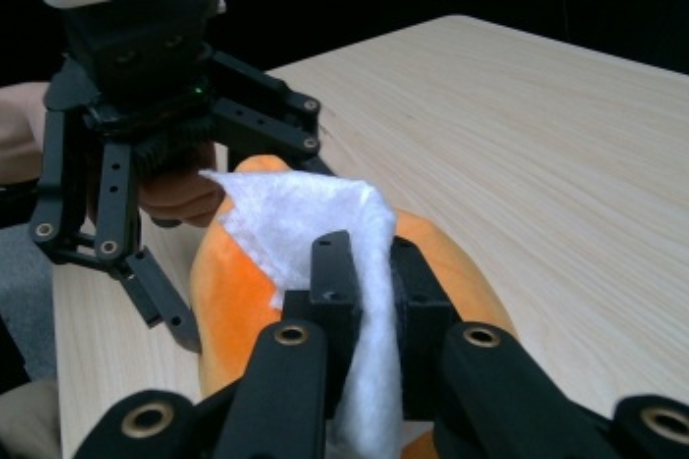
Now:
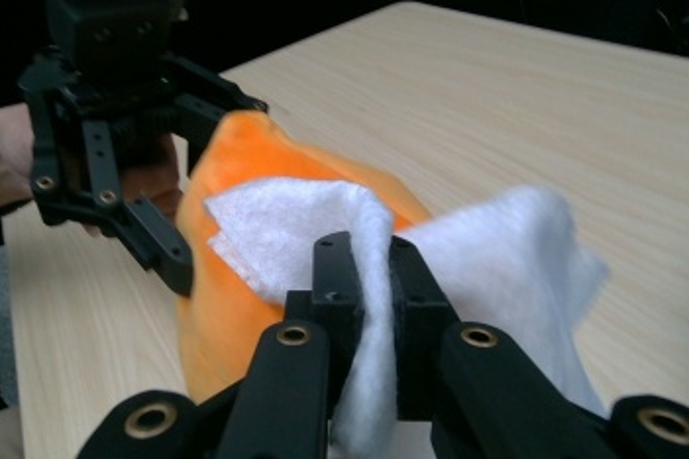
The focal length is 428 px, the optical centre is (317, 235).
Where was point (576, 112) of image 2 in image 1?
[633, 138]
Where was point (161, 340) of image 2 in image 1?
hidden
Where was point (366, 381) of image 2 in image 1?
moved
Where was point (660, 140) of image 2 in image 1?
out of view
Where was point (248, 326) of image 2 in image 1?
hidden
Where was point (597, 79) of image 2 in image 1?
[657, 106]
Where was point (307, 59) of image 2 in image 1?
[354, 63]
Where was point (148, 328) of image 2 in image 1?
hidden
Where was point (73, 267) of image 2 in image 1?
hidden
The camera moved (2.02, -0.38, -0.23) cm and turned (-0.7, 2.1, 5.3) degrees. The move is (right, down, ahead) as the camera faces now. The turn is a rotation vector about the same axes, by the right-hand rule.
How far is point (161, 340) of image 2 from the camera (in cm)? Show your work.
Match in image 1: hidden, so can't triangulate
Depth ≈ 26.2 cm
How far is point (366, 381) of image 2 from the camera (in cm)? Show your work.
Match in image 1: it moved, so can't triangulate
Depth ≈ 7.3 cm
